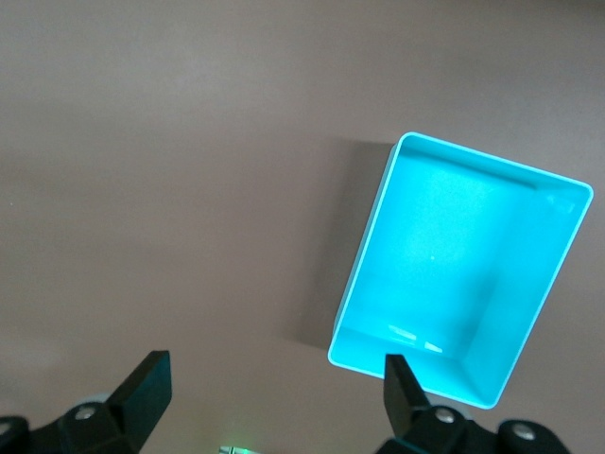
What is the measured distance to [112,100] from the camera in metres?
0.546

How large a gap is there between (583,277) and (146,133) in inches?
27.41

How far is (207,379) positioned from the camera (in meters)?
0.626

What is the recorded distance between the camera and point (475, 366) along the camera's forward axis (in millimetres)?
547

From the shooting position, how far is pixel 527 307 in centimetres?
47.8

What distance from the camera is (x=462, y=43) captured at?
498 mm

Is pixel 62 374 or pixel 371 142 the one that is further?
pixel 62 374

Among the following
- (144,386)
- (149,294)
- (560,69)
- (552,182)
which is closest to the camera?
(144,386)

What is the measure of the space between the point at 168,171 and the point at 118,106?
0.121 metres

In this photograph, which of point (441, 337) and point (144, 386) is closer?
point (144, 386)

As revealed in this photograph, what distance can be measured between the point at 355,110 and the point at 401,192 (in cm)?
13.7

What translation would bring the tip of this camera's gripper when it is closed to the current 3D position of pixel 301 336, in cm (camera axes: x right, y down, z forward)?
(0.5, 11.6, 43.4)

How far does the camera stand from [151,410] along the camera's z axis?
0.431 feet

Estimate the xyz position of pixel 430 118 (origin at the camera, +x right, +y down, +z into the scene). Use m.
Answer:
(0.179, -0.157, 0.520)

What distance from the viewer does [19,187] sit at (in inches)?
22.96

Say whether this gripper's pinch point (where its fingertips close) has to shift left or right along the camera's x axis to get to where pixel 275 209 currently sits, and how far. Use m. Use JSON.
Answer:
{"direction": "left", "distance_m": 0.034}

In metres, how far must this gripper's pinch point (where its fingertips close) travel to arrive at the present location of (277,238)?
0.409

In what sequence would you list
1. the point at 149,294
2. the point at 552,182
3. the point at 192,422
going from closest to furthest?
the point at 552,182 → the point at 149,294 → the point at 192,422

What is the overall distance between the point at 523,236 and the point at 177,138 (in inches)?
20.98

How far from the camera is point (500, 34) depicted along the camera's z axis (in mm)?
492

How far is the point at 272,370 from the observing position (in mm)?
614

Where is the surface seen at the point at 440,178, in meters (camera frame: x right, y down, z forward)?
(0.200, -0.074, 0.535)

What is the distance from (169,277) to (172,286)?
1.5 centimetres

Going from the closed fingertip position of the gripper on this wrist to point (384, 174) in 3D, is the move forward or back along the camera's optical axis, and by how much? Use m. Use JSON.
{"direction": "forward", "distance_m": 0.348}

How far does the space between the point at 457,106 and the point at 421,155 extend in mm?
83

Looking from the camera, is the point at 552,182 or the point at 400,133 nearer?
the point at 552,182

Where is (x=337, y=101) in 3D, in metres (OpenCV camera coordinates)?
(0.047, -0.182, 0.524)
